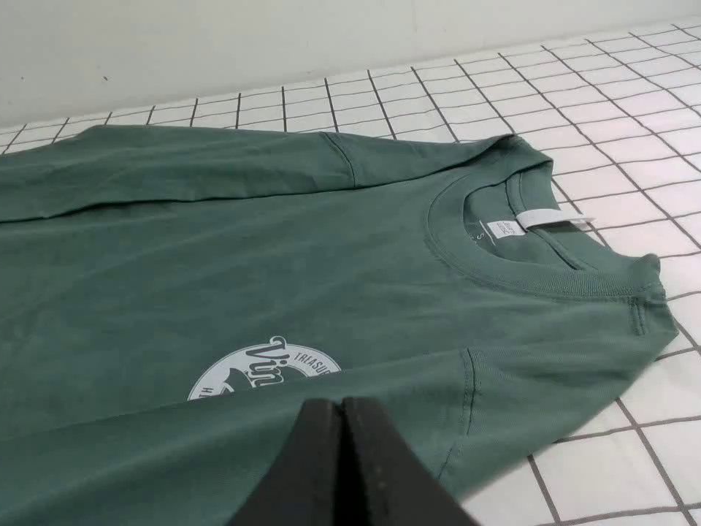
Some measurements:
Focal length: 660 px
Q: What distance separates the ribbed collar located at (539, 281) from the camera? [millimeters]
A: That's 366 millimeters.
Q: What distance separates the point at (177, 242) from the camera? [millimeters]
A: That's 434 millimeters.
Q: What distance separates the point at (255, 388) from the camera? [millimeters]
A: That's 304 millimeters.
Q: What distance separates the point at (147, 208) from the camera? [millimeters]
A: That's 486 millimeters.
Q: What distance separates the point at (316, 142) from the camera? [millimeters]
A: That's 528 millimeters.
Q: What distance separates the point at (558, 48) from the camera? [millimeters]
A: That's 716 millimeters.
